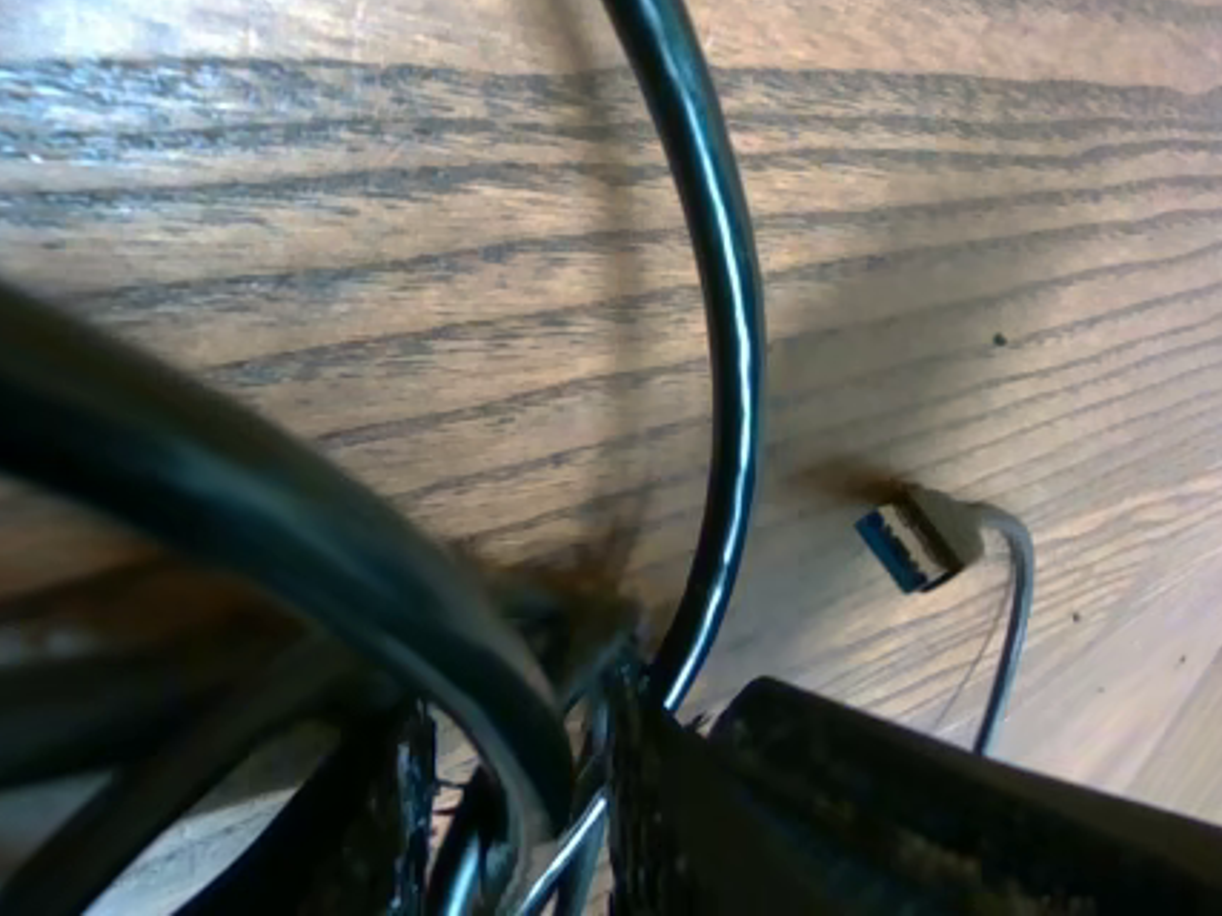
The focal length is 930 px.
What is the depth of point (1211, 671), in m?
0.77
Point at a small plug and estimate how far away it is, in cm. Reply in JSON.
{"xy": [920, 530], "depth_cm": 14.7}
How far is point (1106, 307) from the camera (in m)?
0.18
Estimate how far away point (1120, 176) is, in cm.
15.0
